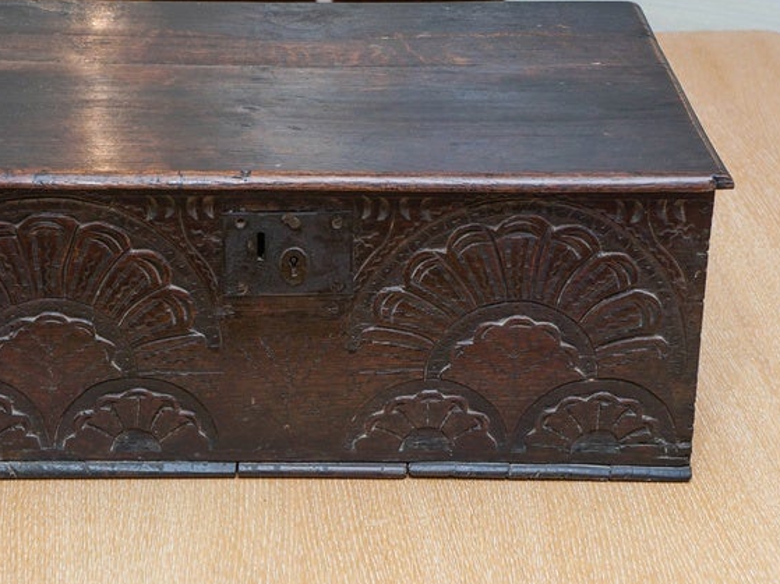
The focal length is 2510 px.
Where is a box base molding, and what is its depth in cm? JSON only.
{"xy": [283, 471], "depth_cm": 193.0}
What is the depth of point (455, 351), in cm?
189.3
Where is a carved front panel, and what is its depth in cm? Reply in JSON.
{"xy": [293, 357], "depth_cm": 189.7}
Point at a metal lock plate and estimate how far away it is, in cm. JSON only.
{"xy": [288, 252], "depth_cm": 185.1}
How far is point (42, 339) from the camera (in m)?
1.884
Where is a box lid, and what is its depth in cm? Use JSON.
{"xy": [278, 98], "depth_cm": 196.3}
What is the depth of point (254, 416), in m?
1.915
